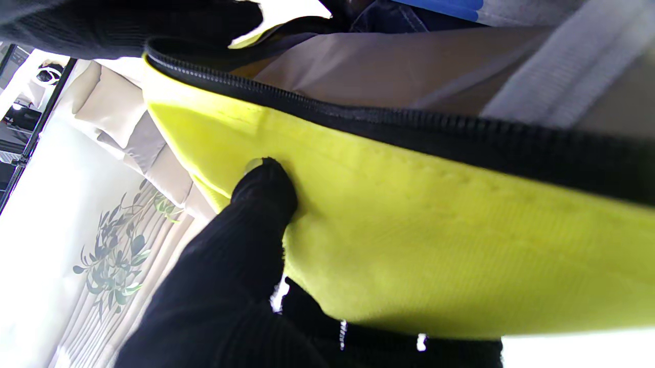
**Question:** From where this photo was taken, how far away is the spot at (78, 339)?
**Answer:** 0.677 metres.

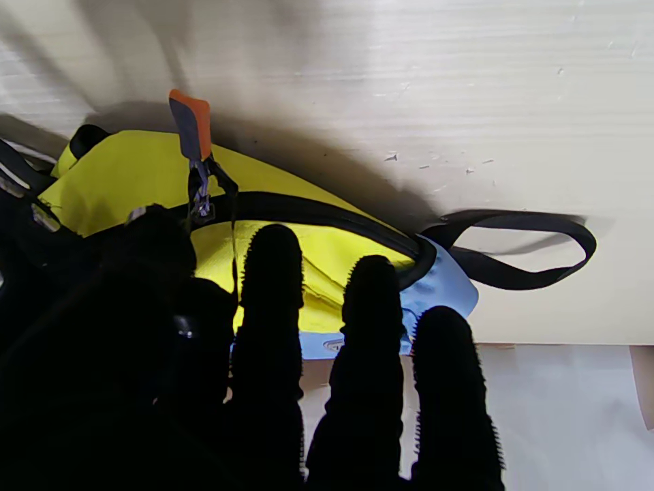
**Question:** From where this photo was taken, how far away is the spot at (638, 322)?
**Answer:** 0.556 metres.

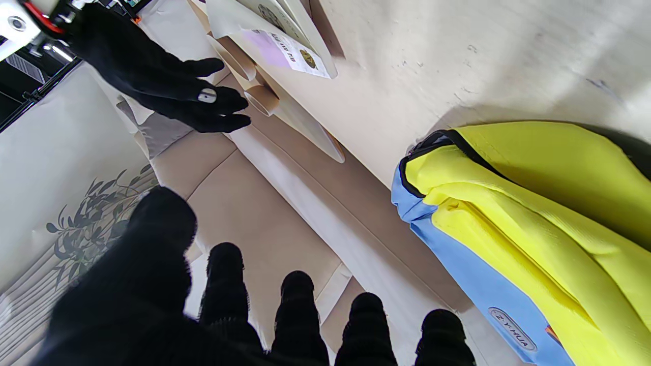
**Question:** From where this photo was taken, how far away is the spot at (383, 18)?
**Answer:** 0.216 metres.

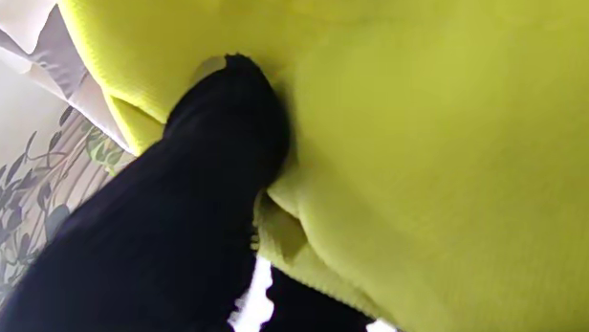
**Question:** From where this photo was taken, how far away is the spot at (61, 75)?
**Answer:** 0.803 metres.

